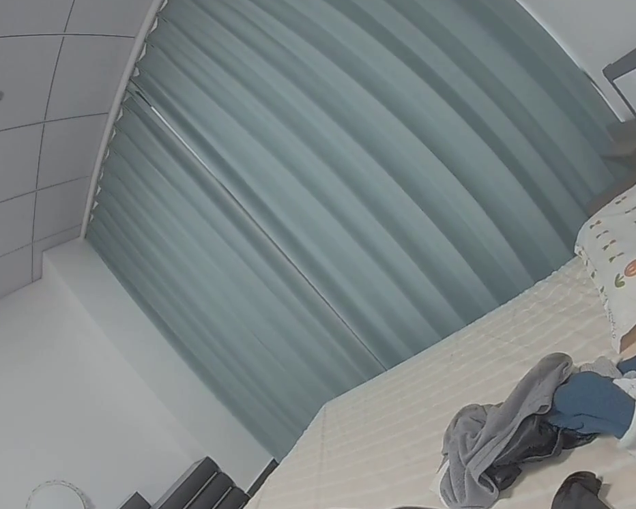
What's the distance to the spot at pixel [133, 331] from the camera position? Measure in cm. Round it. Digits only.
286
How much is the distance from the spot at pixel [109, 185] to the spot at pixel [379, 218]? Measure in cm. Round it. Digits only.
226
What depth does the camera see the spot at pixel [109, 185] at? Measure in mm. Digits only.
2726
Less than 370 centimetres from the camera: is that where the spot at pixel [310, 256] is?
Yes
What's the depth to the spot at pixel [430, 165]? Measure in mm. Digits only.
1611
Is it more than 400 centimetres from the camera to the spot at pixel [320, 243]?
No
